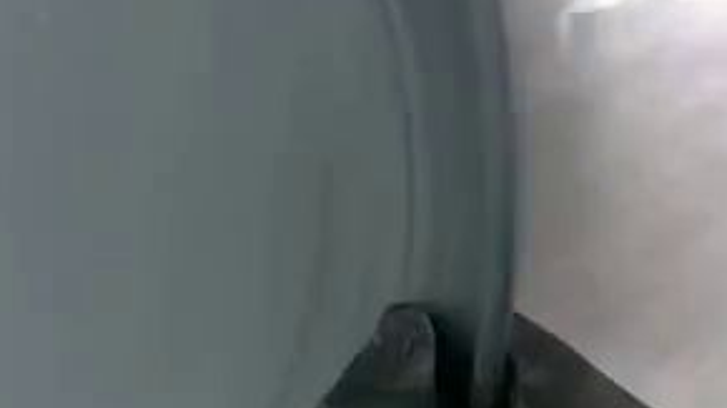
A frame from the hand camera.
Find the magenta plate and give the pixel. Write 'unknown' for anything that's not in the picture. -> unknown
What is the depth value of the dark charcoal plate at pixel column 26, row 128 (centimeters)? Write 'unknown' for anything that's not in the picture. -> approximately 14.1 centimetres
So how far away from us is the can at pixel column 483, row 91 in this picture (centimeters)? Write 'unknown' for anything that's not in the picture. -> unknown
